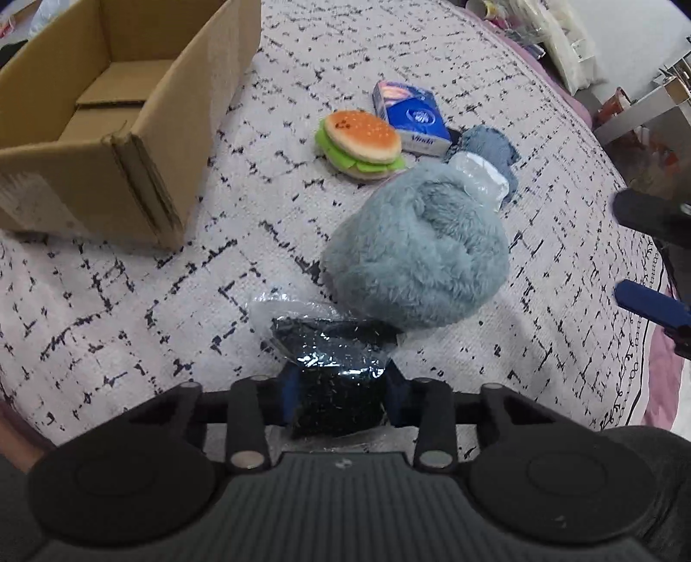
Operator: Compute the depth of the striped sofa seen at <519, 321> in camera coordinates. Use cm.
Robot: I don't see a striped sofa.
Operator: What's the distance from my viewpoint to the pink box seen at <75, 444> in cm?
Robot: I can't answer that: there isn't a pink box in the photo.
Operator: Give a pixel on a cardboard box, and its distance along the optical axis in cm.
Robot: <143, 142>, 8.4 centimetres
